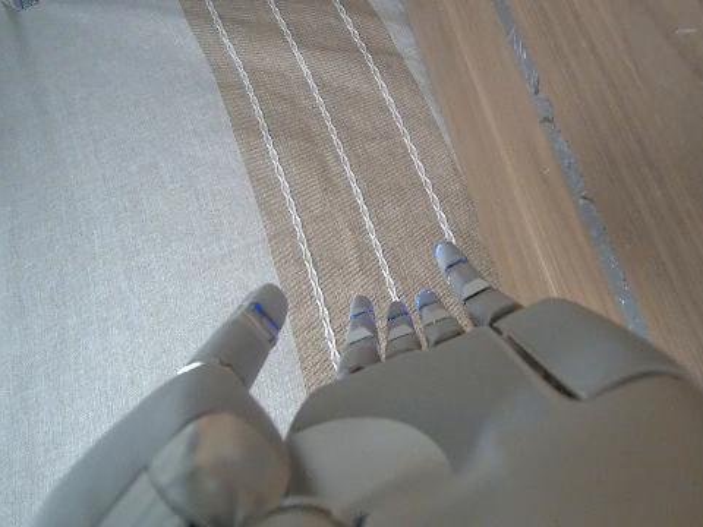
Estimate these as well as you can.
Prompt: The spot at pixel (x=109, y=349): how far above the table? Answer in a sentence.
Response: Relative to the table, the height of the spot at pixel (x=109, y=349) is 602 mm.

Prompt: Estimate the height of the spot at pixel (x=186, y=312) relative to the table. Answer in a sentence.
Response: Measured up from the table, the spot at pixel (x=186, y=312) is at 470 mm.

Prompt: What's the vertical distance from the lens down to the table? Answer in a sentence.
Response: The camera is 130 mm above the table.

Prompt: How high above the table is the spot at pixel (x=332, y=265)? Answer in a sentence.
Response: Relative to the table, the height of the spot at pixel (x=332, y=265) is 228 mm.

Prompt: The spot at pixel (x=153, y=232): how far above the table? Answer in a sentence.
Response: The spot at pixel (x=153, y=232) is 513 mm above the table.

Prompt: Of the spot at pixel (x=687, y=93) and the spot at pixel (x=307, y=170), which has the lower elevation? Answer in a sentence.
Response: The one that's lower is the spot at pixel (x=687, y=93).

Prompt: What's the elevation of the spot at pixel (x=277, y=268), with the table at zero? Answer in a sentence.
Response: Relative to the table, the height of the spot at pixel (x=277, y=268) is 313 mm.

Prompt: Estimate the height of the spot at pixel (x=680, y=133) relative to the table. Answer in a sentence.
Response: The spot at pixel (x=680, y=133) is 0 mm above the table.

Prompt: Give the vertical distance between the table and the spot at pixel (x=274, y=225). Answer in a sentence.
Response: The spot at pixel (x=274, y=225) is 306 mm above the table.

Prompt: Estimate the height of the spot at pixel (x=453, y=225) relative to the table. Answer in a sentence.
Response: The spot at pixel (x=453, y=225) is 36 mm above the table.

